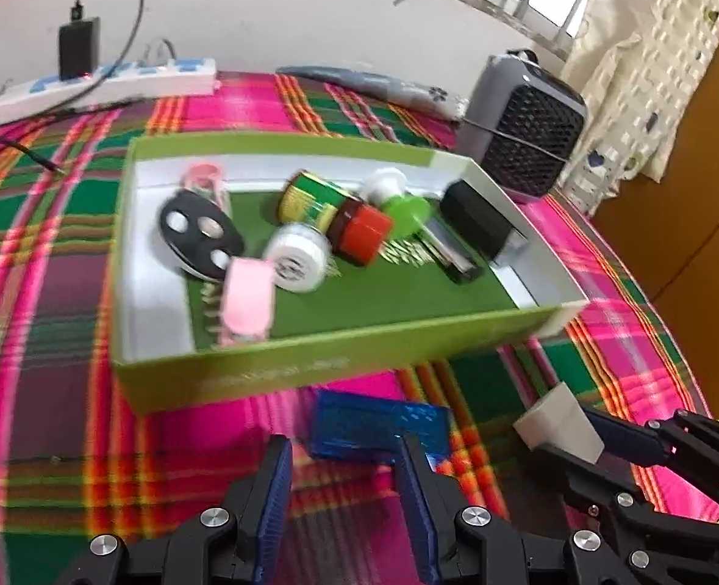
* **sensor-to-blue USB tester at pixel 379,428 distance:** 13 centimeters.
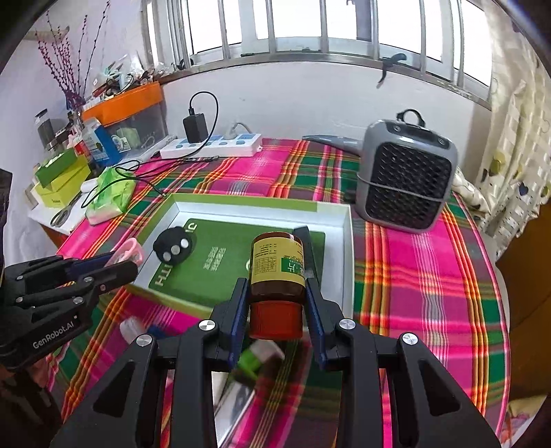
* **sensor-to-black round remote at pixel 174,246 distance:** 22 centimeters.
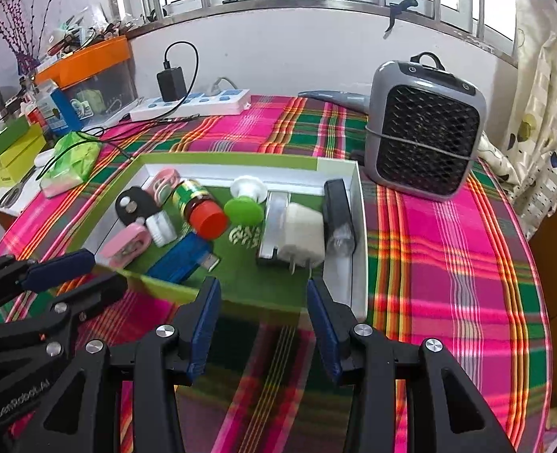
* **sensor-to-point 342,394 distance:** 12 centimeters.
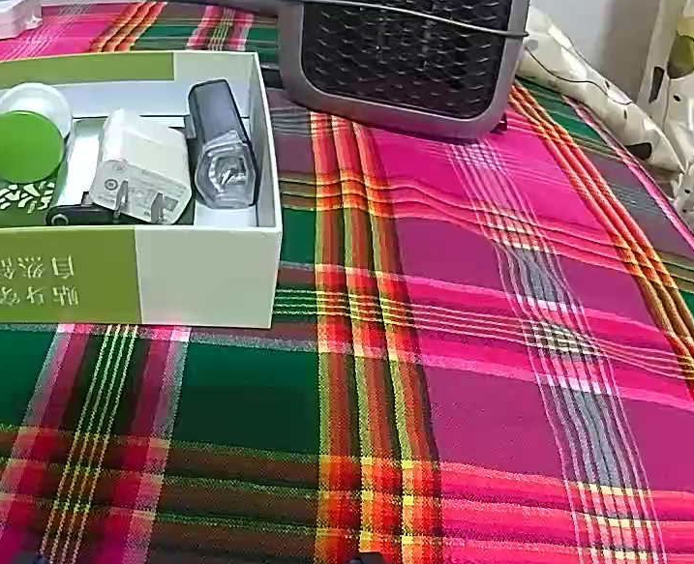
* **sensor-to-white charger at pixel 139,174 distance:** 19 centimeters.
